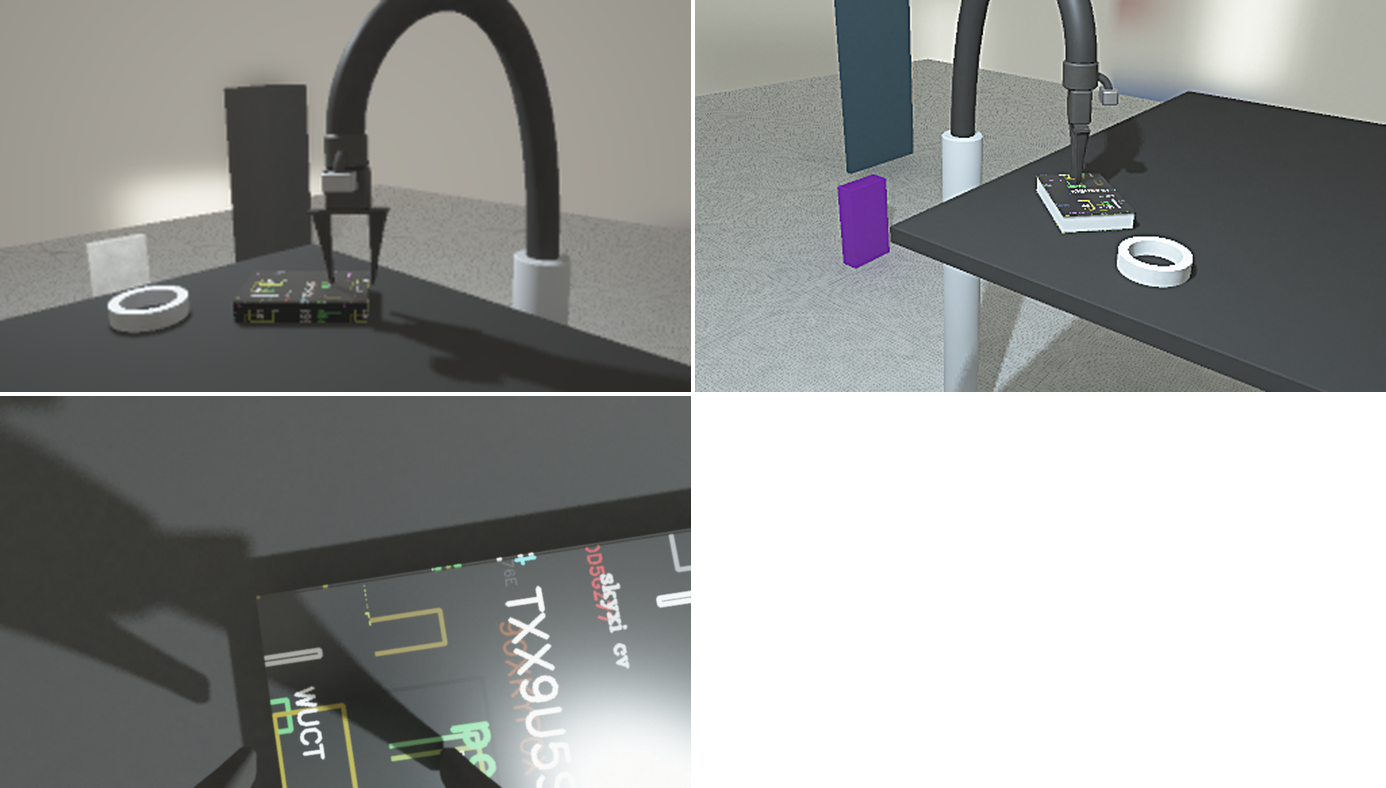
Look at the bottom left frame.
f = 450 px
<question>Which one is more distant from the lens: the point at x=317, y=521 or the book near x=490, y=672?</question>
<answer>The point at x=317, y=521 sits farther back.</answer>
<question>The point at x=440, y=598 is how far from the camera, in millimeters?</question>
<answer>Roughly 137 mm.</answer>
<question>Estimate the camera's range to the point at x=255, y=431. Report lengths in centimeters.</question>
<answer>The depth is 17 cm.</answer>
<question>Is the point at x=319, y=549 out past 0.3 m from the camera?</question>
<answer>No</answer>
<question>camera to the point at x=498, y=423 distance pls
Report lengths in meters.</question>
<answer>Close to 0.17 m.</answer>
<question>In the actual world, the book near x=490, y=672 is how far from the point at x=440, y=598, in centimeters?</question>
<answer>Roughly 3 cm.</answer>
